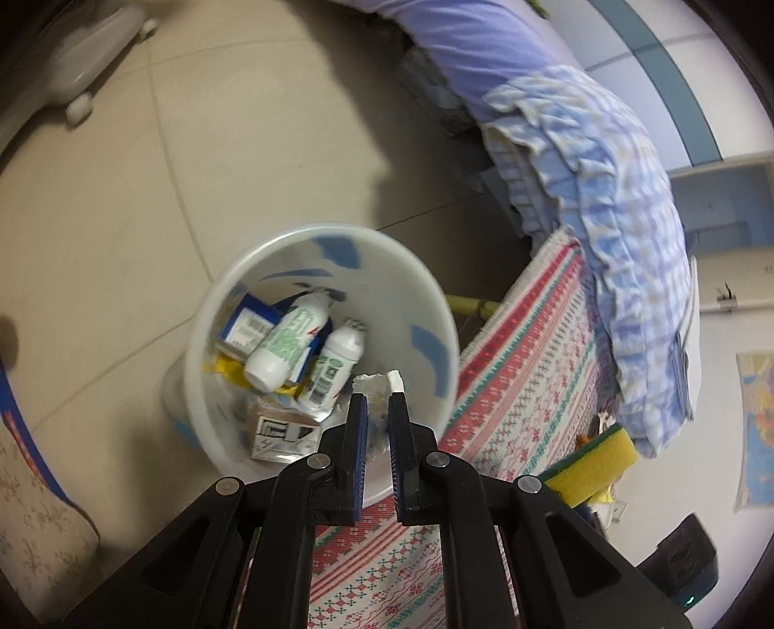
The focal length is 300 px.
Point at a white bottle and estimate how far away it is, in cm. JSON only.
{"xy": [267, 367], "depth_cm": 24.0}
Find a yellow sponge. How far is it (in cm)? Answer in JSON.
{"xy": [592, 468], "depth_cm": 13.6}
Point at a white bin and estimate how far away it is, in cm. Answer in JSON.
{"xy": [377, 282], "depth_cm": 24.3}
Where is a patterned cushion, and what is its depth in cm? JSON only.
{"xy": [536, 376], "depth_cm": 27.3}
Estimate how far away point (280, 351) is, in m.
0.248
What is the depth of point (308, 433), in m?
0.198
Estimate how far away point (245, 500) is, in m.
0.060
